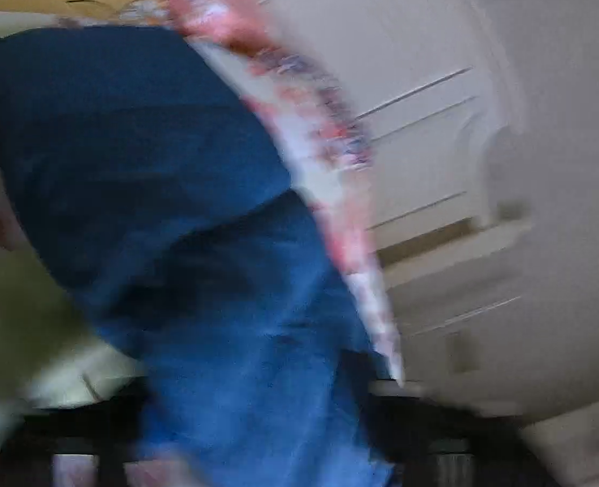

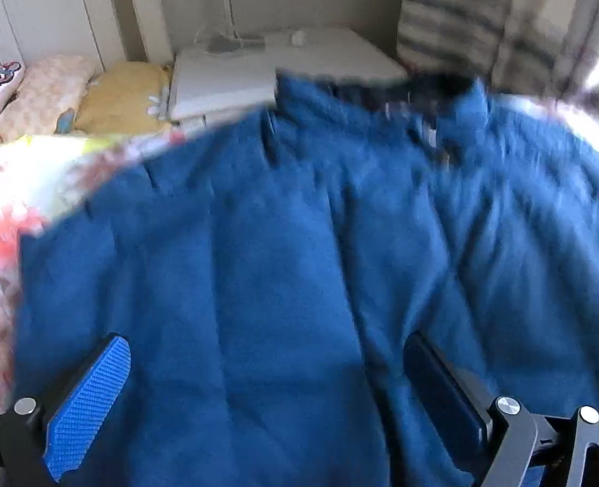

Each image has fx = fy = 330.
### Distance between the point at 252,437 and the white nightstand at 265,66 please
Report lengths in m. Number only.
0.72

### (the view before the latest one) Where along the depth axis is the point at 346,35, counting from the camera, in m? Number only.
0.89

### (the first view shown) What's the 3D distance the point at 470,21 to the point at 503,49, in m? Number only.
0.13

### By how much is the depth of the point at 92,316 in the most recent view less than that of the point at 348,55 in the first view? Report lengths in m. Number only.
0.77

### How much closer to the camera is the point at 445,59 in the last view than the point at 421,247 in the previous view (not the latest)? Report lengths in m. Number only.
0.34

